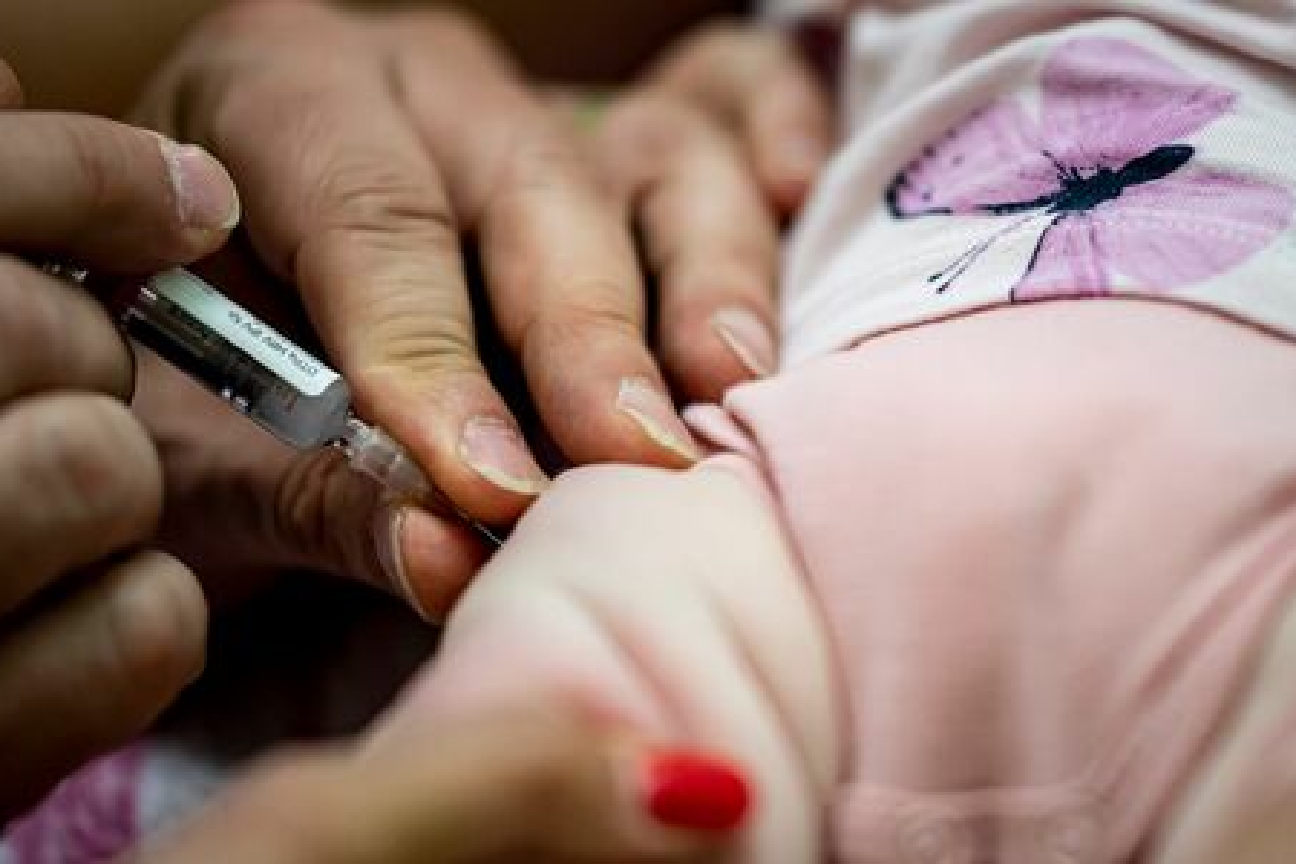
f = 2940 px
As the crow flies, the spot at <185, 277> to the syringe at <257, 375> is 19 mm.
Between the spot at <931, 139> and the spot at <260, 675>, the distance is 172 mm.
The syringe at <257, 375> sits 476 mm from the camera.
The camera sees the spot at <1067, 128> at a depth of 516 mm.
